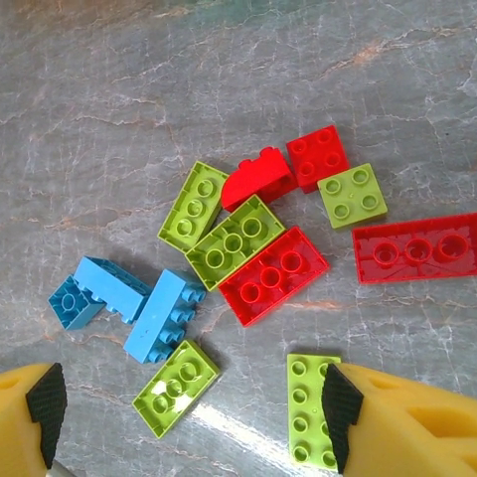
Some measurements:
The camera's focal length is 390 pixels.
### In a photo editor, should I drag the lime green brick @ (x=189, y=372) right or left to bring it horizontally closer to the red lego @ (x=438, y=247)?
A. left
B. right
B

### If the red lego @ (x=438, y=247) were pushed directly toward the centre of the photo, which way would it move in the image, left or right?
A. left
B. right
A

